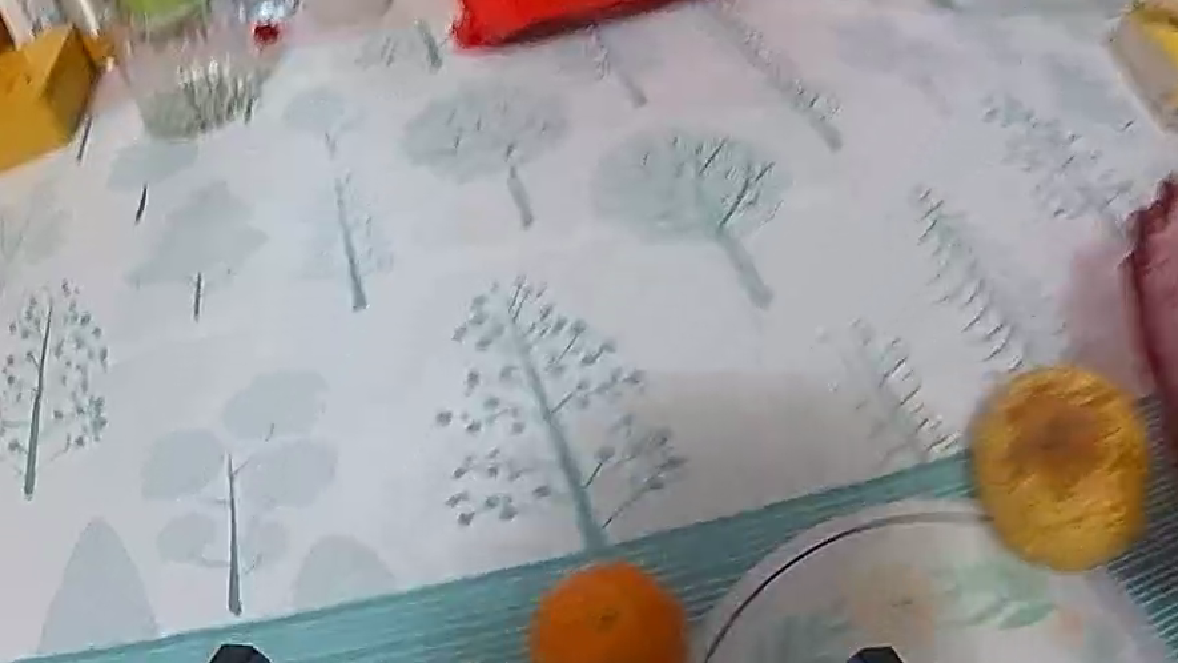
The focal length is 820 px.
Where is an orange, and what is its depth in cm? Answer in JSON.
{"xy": [606, 635], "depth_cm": 22.3}
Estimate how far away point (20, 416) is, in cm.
32.4
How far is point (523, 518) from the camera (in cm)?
28.3
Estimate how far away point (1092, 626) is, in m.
0.243
